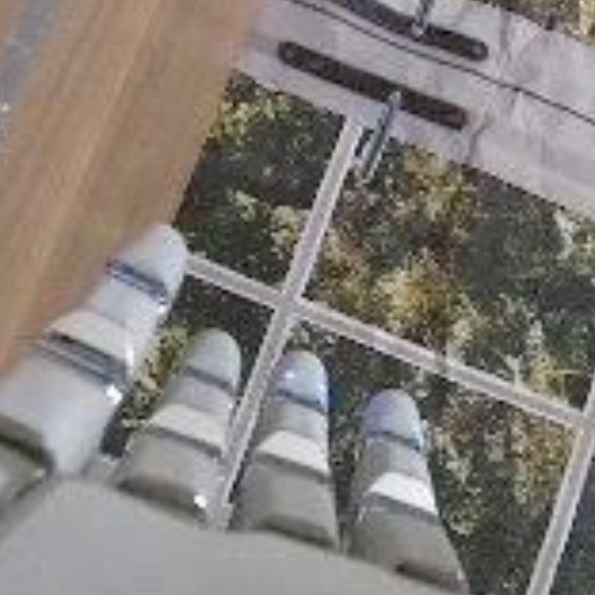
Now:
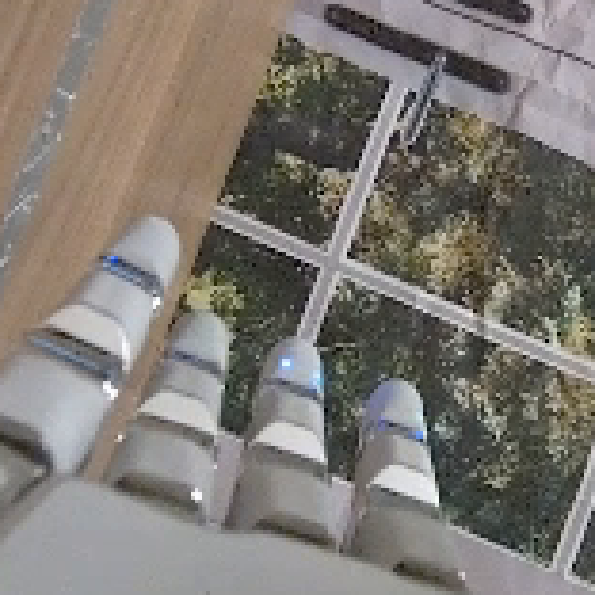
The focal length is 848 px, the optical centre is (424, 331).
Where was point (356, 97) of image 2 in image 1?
[311, 134]
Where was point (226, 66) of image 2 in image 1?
[175, 100]
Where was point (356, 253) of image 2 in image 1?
[313, 293]
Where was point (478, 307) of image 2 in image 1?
[439, 346]
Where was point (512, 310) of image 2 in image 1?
[474, 349]
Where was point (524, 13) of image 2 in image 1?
[479, 51]
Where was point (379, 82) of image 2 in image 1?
[334, 119]
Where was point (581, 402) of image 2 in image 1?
[546, 442]
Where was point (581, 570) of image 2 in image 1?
out of view
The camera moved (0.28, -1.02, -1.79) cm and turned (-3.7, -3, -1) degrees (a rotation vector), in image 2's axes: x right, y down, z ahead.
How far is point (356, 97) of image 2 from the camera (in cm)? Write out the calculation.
In image 1: (311, 134)
Lens distortion: small, but non-square pixels can throw off triangulation
Depth: about 54.0 cm
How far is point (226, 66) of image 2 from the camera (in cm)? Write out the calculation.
In image 1: (175, 100)
Lens distortion: small, but non-square pixels can throw off triangulation
Depth: about 44.2 cm
